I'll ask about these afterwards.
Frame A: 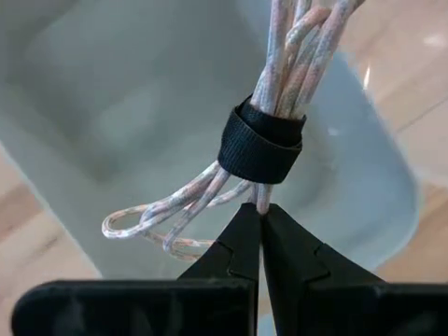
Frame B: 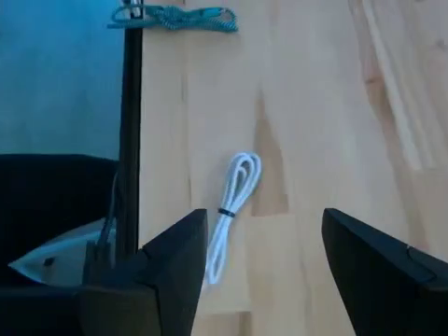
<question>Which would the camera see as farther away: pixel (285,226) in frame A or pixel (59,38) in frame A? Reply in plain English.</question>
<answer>Pixel (59,38) in frame A lies farther out.</answer>
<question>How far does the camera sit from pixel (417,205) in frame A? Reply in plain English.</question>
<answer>It's roughly 20.6cm from the lens.</answer>
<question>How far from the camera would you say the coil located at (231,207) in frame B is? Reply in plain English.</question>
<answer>About 24.2cm from the camera.</answer>
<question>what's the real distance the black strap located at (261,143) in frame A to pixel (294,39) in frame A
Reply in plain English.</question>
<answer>It comes to 3.0cm.</answer>
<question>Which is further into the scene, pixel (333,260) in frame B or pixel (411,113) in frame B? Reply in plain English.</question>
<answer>Pixel (411,113) in frame B is the more distant one.</answer>
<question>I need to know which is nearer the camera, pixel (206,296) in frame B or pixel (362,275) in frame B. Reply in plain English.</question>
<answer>That's pixel (362,275) in frame B.</answer>
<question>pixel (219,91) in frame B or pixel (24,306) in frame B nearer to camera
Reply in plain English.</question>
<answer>Pixel (24,306) in frame B.</answer>
